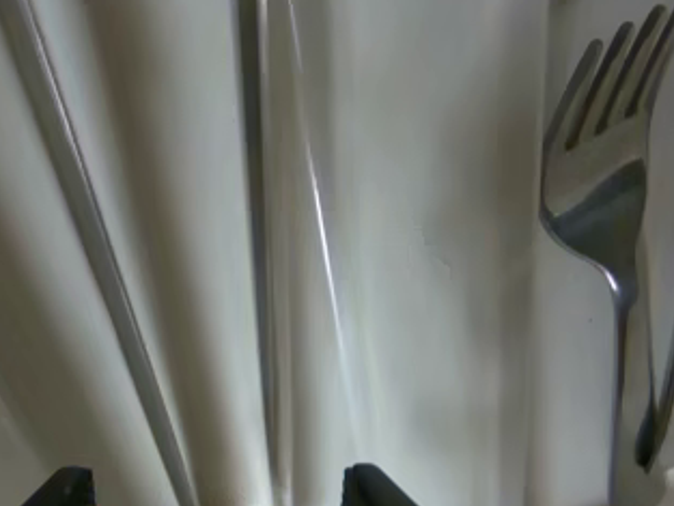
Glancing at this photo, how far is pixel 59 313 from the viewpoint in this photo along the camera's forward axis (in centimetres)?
13.1

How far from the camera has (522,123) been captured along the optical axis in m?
0.142

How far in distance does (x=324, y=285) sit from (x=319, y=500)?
2.80 inches

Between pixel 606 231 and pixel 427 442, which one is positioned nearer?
pixel 606 231

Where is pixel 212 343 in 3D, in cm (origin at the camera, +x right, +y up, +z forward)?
(-2.7, -1.9, 14.8)

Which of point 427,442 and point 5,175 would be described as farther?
point 427,442

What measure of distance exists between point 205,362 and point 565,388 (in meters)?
0.101

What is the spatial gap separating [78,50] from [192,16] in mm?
19

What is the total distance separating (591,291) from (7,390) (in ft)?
0.445

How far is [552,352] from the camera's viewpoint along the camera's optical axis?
18.7 cm

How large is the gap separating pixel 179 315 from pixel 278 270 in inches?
0.88

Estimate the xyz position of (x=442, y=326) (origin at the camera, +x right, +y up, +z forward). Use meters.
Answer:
(0.024, -0.017, 0.168)

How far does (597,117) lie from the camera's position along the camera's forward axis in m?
0.147

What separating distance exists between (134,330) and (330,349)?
0.149ft

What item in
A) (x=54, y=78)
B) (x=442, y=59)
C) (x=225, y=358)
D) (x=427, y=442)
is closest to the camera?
(x=54, y=78)

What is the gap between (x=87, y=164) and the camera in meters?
0.117

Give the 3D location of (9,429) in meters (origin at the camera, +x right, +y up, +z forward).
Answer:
(-0.070, -0.038, 0.140)

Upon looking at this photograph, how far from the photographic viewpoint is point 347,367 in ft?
0.542

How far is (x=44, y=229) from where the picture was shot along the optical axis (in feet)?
0.396

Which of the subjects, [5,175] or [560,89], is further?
[560,89]

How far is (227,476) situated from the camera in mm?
170

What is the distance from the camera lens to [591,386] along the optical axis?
7.91 inches

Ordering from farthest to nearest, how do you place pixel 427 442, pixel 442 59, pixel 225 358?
1. pixel 427 442
2. pixel 225 358
3. pixel 442 59
